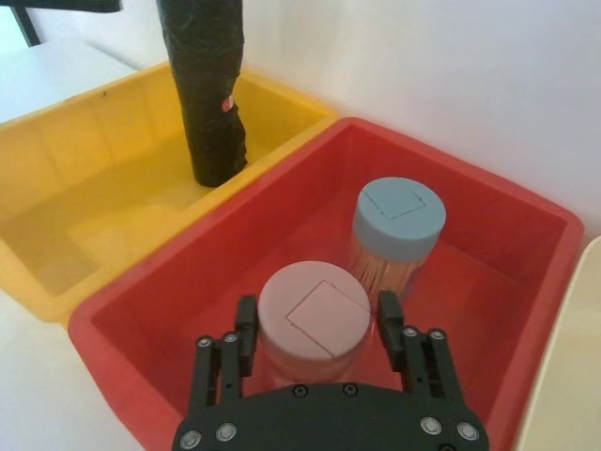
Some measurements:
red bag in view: No.
the surface at 351,303 depth estimate: 6.7 in.
can see the pink-lidded jar: Yes.
